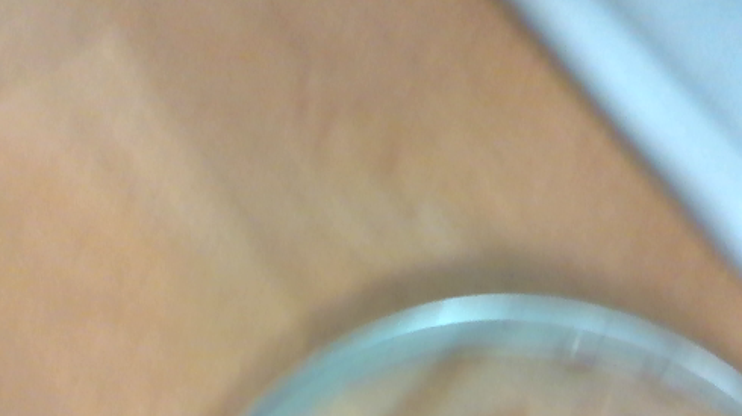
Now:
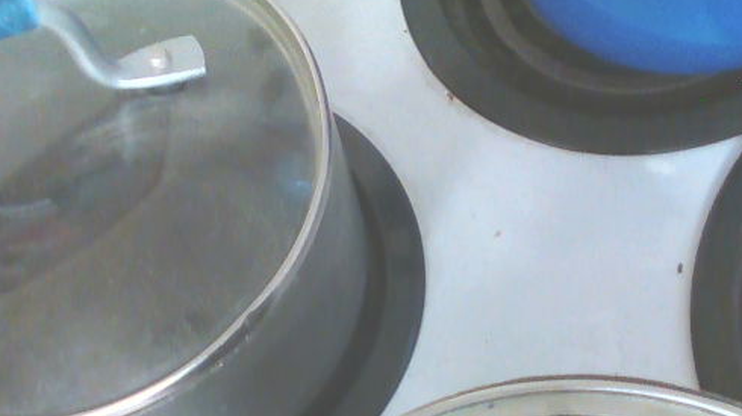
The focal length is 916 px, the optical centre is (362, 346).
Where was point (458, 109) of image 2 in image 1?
out of view
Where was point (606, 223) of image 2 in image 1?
out of view
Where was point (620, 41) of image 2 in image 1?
out of view
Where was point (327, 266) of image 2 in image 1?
out of view
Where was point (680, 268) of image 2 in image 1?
out of view
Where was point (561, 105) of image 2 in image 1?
out of view
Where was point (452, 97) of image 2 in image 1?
out of view
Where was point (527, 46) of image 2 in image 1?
out of view
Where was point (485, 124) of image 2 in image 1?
out of view
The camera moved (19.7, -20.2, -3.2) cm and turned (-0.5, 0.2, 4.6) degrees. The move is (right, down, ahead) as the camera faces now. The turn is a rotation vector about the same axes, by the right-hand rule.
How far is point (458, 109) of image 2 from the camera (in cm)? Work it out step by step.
Same point in image 1: out of view, so can't triangulate
Depth by eye ≈ 36.4 cm
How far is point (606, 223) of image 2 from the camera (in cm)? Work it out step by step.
Same point in image 1: out of view, so can't triangulate
Depth by eye ≈ 34.0 cm
